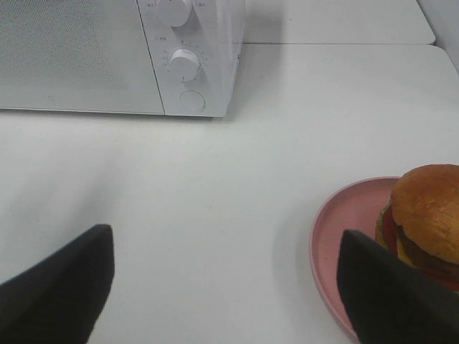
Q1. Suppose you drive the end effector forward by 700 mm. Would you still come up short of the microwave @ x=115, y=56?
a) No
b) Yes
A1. a

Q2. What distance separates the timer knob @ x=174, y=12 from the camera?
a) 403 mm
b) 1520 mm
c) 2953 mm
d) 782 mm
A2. a

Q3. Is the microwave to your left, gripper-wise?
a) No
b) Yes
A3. b

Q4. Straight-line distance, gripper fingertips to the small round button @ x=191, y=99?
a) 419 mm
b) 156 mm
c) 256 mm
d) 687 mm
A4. a

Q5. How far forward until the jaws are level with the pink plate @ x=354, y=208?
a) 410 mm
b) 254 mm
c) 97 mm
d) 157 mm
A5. b

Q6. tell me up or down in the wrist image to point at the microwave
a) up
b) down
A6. a

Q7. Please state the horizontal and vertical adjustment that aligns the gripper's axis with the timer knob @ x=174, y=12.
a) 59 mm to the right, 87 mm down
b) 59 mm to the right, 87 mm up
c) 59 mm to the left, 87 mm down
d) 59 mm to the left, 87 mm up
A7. d

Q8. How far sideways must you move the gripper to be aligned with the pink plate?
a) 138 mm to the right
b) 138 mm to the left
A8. a

